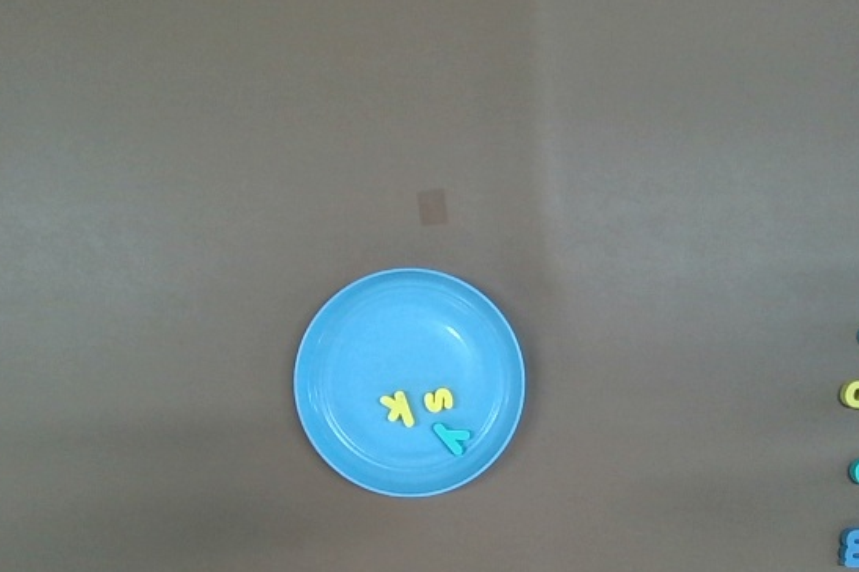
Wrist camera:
[INFO] width of the blue plate: 19.7 centimetres
[INFO] the blue plate camera range: 53.9 centimetres
